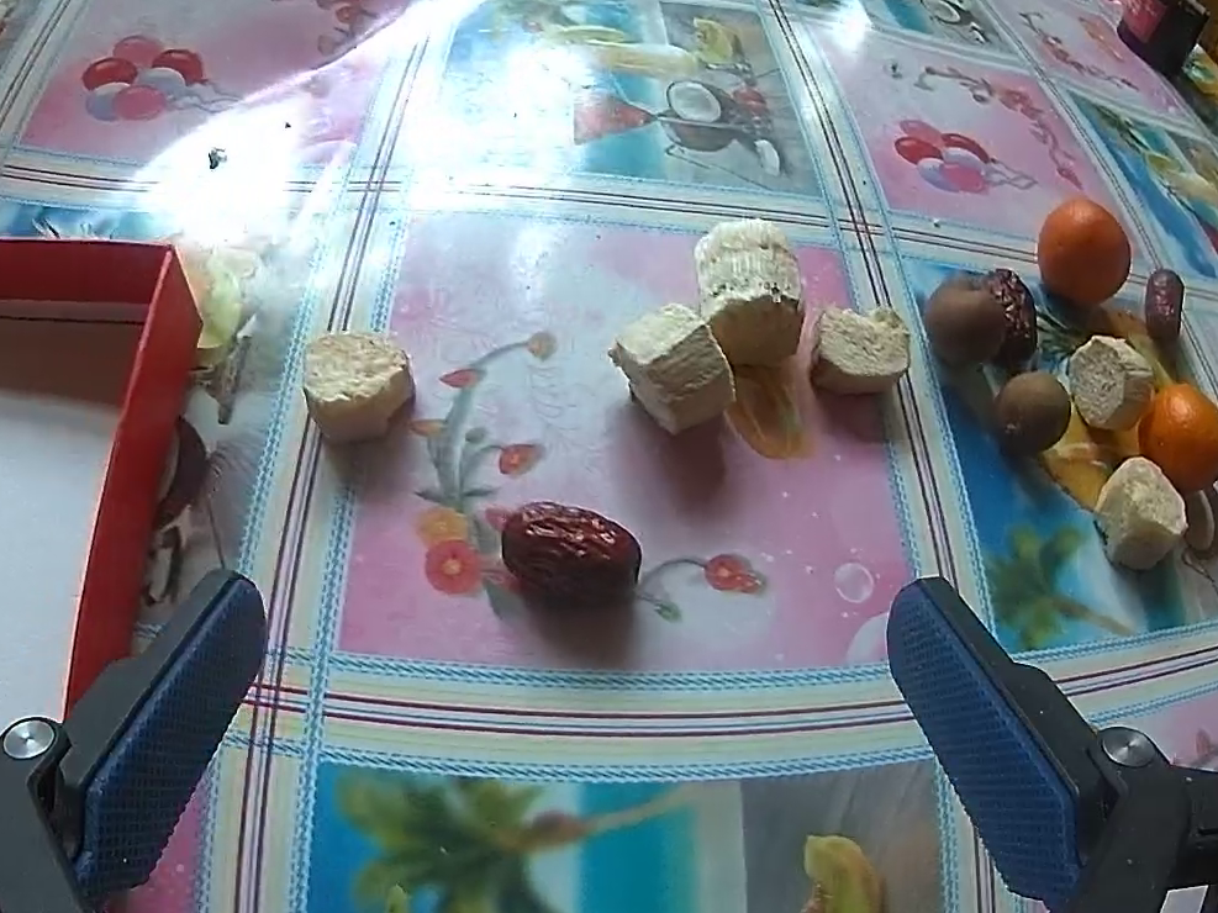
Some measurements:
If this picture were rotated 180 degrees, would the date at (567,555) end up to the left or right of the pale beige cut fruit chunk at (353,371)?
Left
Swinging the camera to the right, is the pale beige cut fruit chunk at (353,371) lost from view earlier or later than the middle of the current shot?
Earlier
